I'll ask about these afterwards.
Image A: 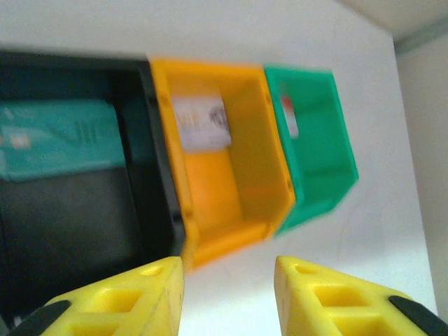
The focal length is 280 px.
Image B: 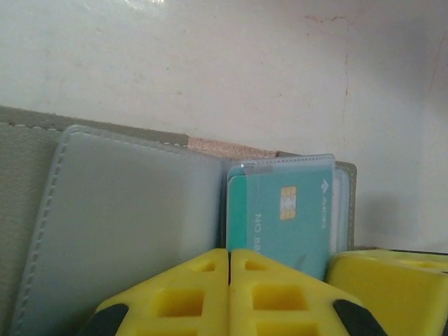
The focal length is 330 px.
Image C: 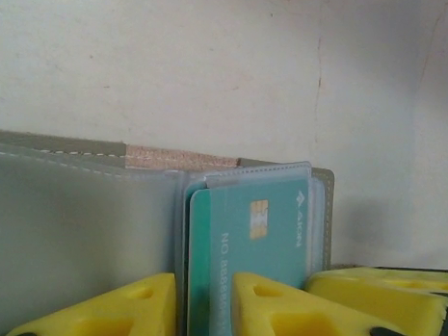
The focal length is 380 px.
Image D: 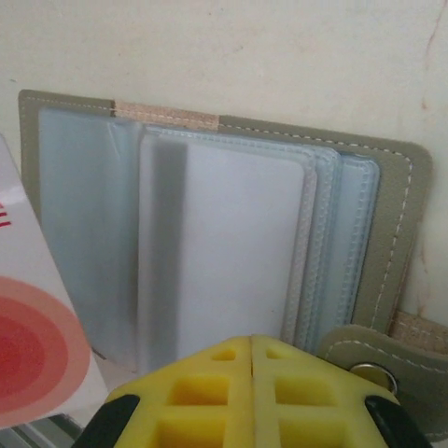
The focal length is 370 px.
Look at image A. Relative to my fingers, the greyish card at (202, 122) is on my left.
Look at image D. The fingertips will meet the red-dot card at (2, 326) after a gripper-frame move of 6.7 cm left, 0.4 cm up and 0.5 cm forward.
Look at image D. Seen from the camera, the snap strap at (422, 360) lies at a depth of 7.0 cm.
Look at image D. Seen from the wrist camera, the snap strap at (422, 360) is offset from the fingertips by 3.3 cm right.
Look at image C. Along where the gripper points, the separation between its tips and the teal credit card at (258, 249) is 2.0 cm.
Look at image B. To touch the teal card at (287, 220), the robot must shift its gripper 2.0 cm right, 0.0 cm up and 2.1 cm forward.
